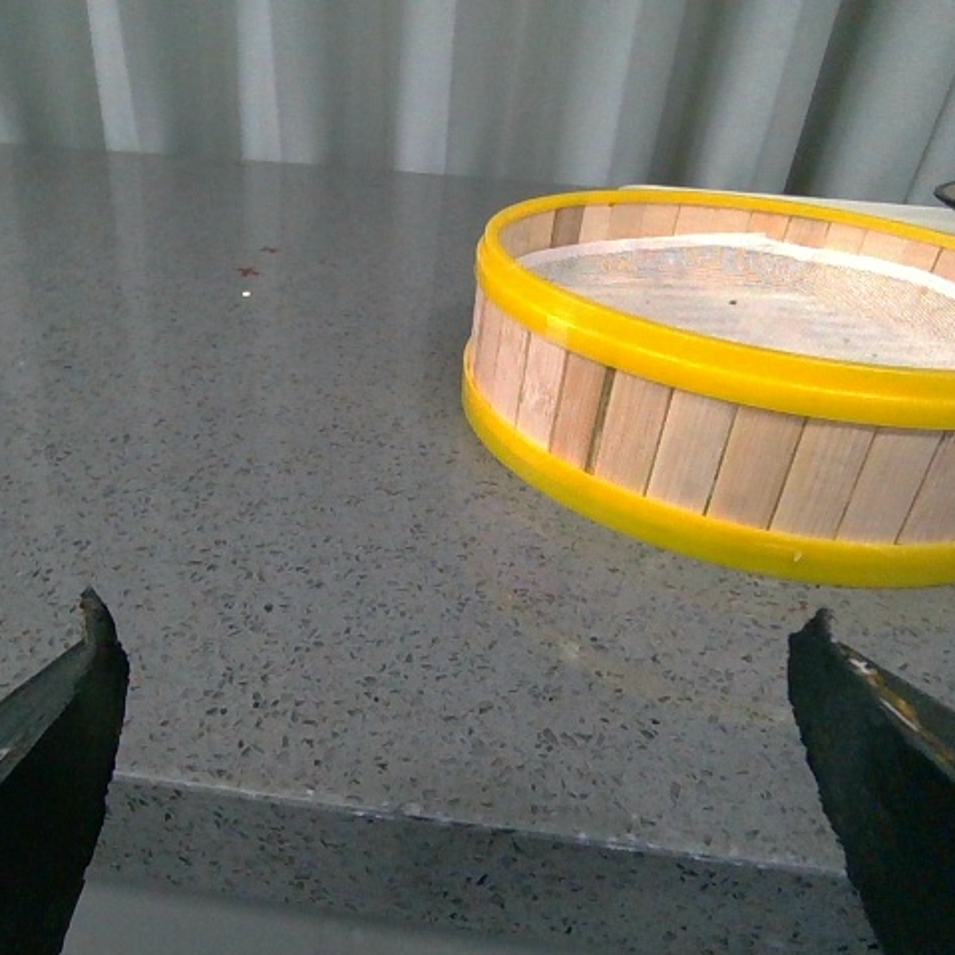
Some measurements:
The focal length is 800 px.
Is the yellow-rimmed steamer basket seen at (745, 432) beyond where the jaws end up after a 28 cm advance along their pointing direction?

No.

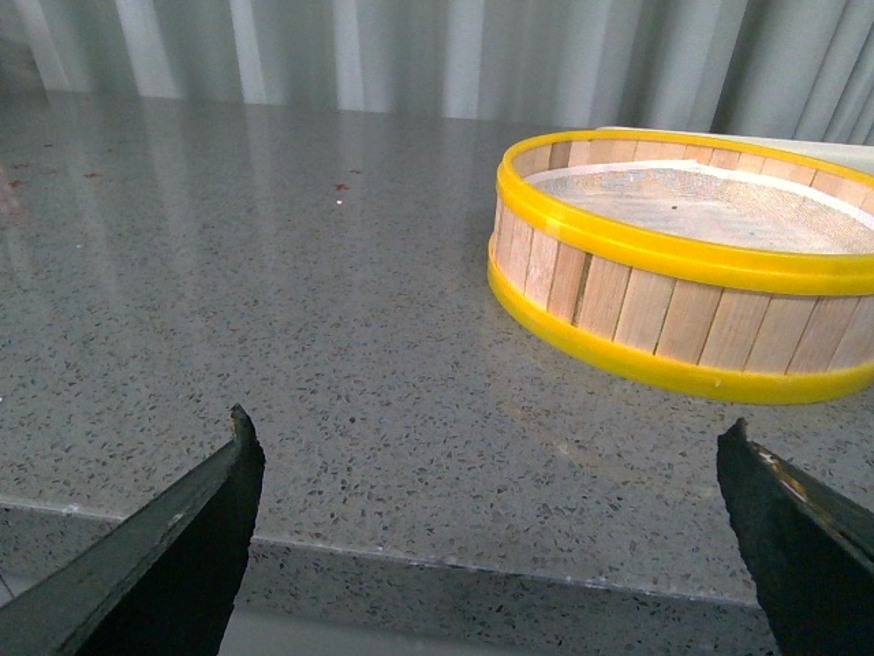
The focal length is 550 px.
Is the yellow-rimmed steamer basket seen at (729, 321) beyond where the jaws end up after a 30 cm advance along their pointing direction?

No.

